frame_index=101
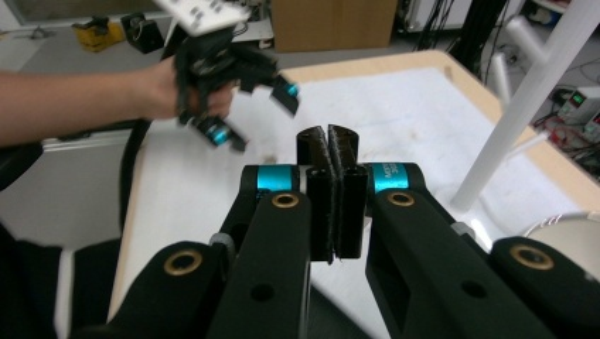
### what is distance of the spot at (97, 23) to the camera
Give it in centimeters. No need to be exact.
196 cm

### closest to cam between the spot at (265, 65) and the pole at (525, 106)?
The pole at (525, 106)

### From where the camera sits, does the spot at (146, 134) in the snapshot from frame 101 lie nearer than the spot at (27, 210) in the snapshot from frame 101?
Yes

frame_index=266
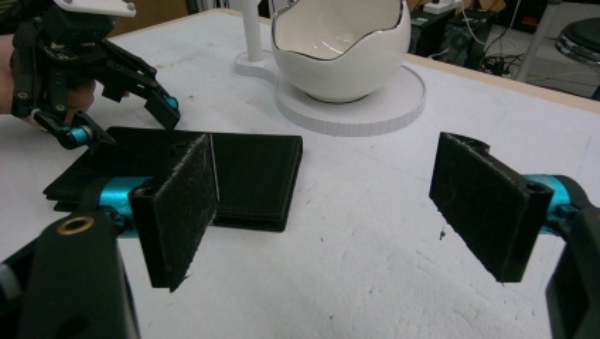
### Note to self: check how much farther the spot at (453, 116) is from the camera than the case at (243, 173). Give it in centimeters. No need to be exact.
8 cm

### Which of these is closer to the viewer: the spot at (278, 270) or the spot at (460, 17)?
The spot at (278, 270)

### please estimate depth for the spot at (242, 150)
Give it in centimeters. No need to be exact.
25 cm

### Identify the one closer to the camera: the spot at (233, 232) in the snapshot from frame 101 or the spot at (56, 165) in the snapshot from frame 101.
The spot at (233, 232) in the snapshot from frame 101

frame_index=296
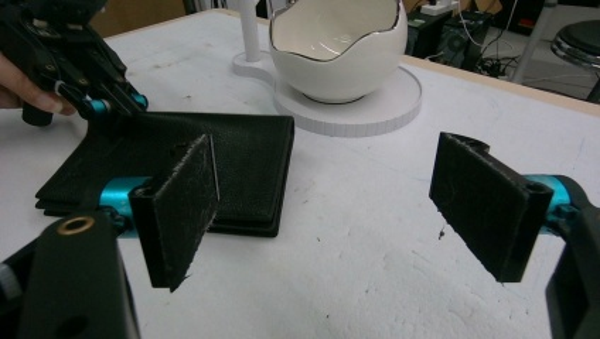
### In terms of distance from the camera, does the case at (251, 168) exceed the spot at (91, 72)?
No

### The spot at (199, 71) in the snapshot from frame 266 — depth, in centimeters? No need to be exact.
43 cm

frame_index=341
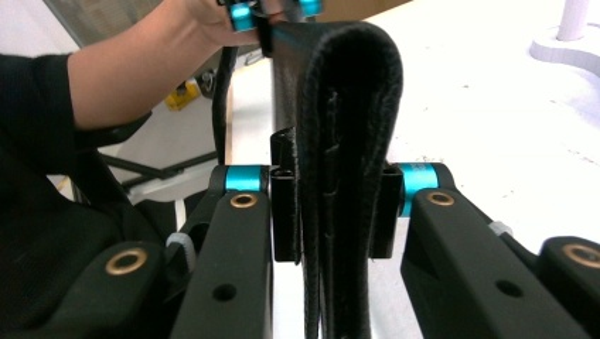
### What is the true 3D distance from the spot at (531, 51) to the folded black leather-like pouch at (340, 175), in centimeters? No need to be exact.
35 cm

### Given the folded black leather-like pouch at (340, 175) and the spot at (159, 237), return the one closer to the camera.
The folded black leather-like pouch at (340, 175)

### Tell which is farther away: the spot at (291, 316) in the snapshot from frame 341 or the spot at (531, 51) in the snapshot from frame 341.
The spot at (531, 51) in the snapshot from frame 341

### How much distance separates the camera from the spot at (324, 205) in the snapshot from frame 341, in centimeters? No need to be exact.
8 cm

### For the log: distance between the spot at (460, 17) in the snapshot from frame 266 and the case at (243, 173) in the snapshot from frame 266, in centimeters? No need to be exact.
170 cm

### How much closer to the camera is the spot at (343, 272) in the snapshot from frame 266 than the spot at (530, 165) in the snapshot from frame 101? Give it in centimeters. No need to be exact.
21 cm

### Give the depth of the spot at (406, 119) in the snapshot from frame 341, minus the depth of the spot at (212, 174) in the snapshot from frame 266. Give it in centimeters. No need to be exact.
20 cm

